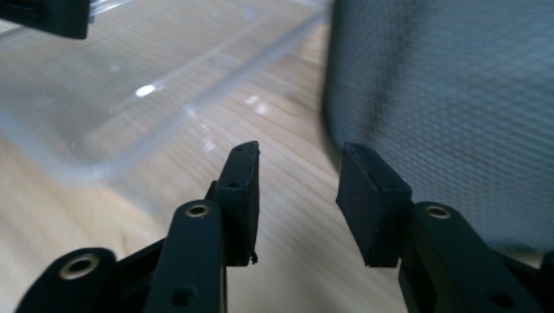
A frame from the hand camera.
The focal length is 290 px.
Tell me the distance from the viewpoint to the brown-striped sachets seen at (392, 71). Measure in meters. I don't see the brown-striped sachets anywhere in the frame.
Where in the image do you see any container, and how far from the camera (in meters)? (131, 84), 0.228 meters
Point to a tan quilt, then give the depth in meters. There isn't a tan quilt in this view.
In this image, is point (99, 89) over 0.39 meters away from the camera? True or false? False.
